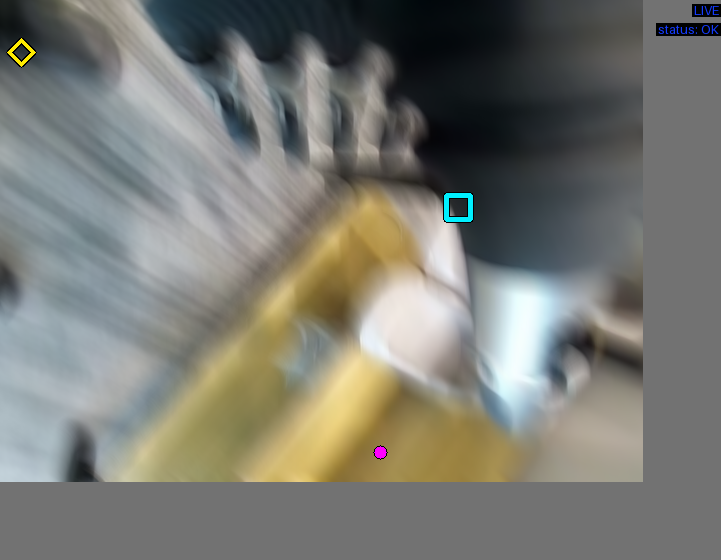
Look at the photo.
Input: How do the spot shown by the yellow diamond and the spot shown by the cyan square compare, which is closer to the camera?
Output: spot shown by the cyan square
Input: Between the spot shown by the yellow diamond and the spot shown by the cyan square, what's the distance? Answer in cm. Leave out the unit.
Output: 44.8
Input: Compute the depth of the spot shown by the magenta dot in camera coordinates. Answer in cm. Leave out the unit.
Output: 33.5
